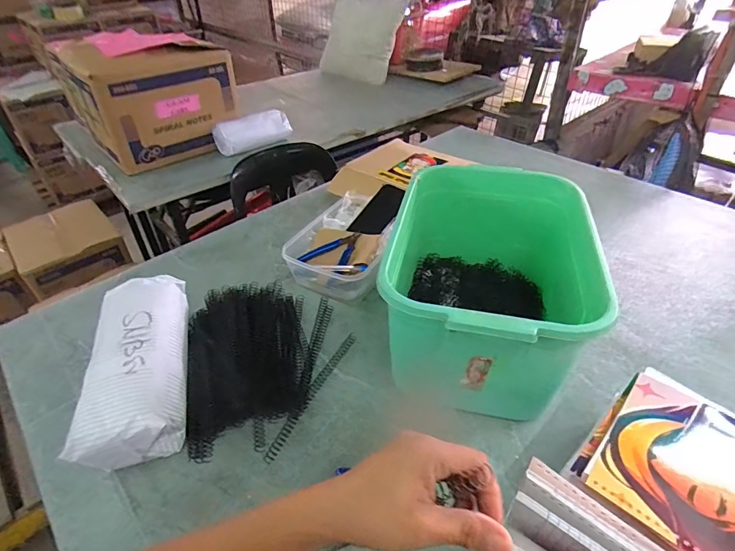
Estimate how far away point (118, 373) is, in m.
0.493
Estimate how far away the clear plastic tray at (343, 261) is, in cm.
74.2
